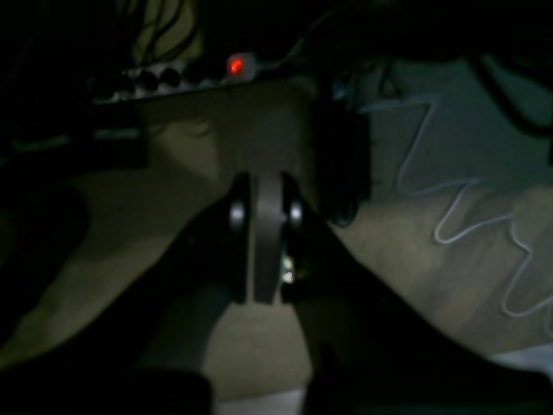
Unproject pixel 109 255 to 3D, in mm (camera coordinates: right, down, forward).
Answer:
(-165, 47, 299)

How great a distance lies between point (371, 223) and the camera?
0.358 meters

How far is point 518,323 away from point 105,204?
549 millimetres

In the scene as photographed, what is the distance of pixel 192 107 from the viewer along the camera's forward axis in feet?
0.892

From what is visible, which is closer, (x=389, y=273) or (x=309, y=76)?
(x=309, y=76)

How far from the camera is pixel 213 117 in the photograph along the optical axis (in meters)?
0.278

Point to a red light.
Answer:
(237,66)

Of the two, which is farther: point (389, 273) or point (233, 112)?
point (389, 273)

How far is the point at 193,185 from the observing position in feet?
0.961

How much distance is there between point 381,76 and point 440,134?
92mm

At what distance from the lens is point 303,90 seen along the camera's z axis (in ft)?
0.930

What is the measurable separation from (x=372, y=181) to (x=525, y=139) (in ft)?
0.582

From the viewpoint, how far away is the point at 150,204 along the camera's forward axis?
0.291m

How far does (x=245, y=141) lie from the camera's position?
0.289m

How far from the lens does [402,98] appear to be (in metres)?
0.318

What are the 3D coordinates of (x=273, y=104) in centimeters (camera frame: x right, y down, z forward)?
(-0.3, -9.3, 28.3)

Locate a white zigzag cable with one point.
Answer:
(452, 240)

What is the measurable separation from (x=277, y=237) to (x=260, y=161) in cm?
21.0
